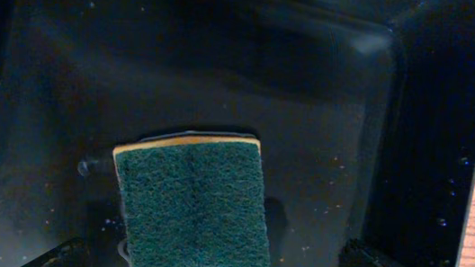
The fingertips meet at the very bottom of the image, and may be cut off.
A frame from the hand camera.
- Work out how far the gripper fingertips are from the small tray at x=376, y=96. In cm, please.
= 10.7
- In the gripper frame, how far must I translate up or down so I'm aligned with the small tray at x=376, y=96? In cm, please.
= 3.5 up
